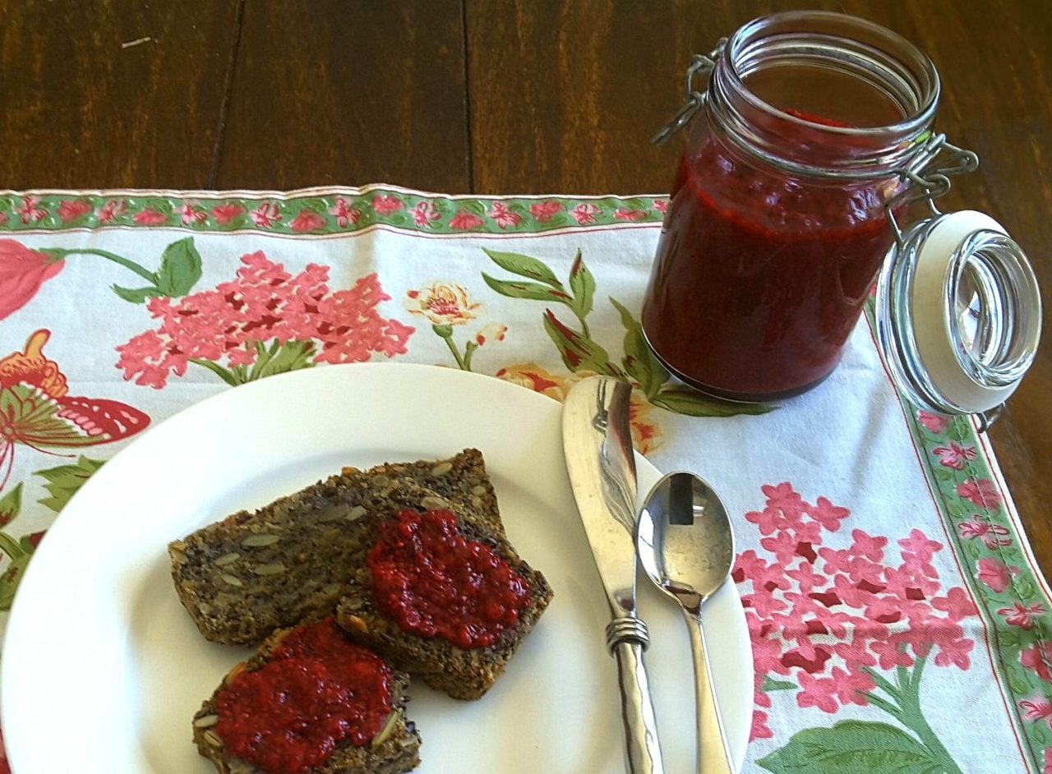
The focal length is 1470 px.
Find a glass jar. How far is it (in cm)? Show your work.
Location: (814, 217)
Edges: (795, 11), (829, 371)
Size in pixels = √((829 − 795)² + (371 − 11)²) = 362 px
Actual size ≈ 12.8 cm
Depth = focal length × actual size / size in pixels = 1470 × 12.8 / 362 = 52.0 cm
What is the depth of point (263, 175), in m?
0.631
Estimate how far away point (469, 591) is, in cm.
46.9
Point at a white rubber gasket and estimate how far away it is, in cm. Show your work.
Location: (938, 312)
Edges: (942, 218), (958, 407)
Size in pixels = √((958 − 942)² + (407 − 218)²) = 190 px
Actual size ≈ 6.4 cm
Depth = focal length × actual size / size in pixels = 1470 × 6.4 / 190 = 49.5 cm
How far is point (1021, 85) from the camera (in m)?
0.700
